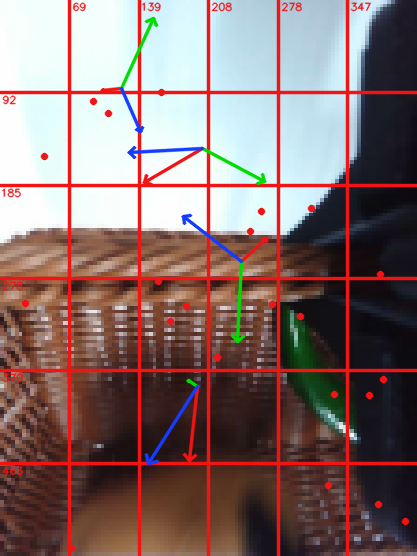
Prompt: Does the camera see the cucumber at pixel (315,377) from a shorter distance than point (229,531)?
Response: Yes

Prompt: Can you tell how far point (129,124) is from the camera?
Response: 277 mm

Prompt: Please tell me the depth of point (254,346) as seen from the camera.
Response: 201 mm

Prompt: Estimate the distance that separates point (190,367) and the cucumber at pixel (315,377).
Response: 69 mm

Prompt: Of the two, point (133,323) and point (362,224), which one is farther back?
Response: Point (133,323)

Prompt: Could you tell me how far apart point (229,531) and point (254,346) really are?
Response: 102 mm

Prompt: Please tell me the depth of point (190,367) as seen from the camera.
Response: 211 mm

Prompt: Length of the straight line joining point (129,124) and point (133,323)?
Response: 155 mm

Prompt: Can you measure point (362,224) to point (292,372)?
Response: 111 mm

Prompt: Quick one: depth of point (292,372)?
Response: 176 mm

